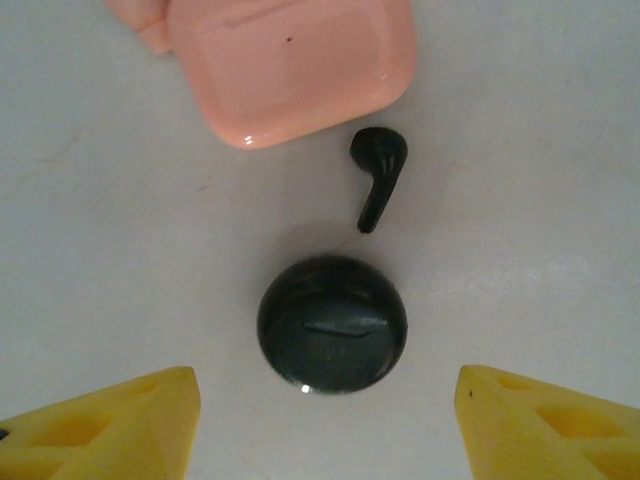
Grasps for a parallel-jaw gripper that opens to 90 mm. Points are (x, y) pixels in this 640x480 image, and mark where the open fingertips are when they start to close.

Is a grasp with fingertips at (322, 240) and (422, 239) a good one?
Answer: No

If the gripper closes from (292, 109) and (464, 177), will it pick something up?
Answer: Yes

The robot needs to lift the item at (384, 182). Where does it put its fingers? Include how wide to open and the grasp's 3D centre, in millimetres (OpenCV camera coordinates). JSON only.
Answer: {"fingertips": [[306, 157], [425, 199]], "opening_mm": 38, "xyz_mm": [14, -18, 119]}

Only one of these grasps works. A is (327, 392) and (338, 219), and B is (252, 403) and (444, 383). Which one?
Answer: A

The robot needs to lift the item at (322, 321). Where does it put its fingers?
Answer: [[229, 309], [435, 318]]

